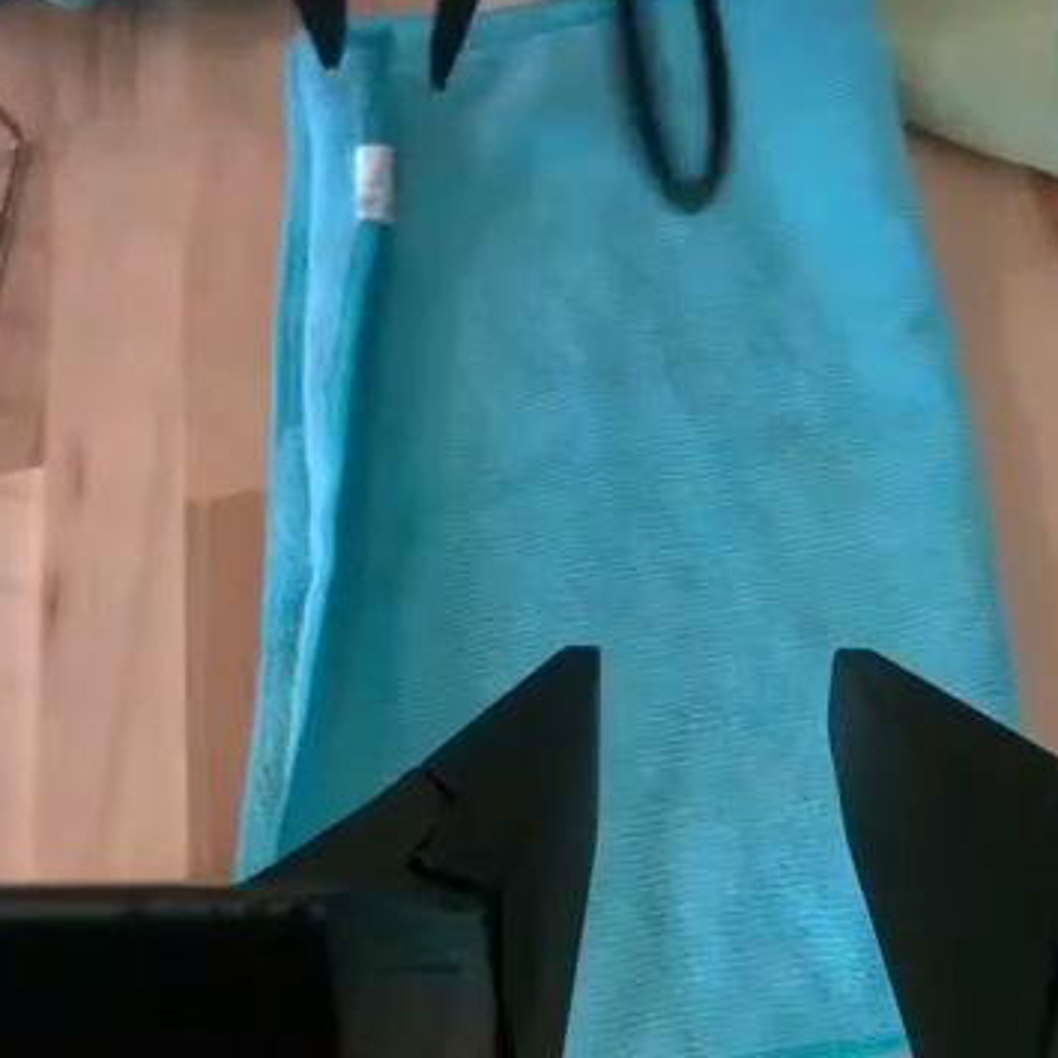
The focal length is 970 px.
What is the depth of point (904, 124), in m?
0.276
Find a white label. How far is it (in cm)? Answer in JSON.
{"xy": [375, 156], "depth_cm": 26.9}
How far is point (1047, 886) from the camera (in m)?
0.062
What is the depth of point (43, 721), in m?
0.264
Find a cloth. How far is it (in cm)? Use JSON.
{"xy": [984, 37], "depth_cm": 28.1}
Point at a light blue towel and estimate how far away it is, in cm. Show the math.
Position in the image: (620, 446)
Opposite edges: (270, 520), (984, 520)
Size in pixels = 984 - 270 = 714 px
True size: about 18.7 cm
Depth = focal length * true size / size in pixels = 970 * 18.7 / 714 = 25.4 cm
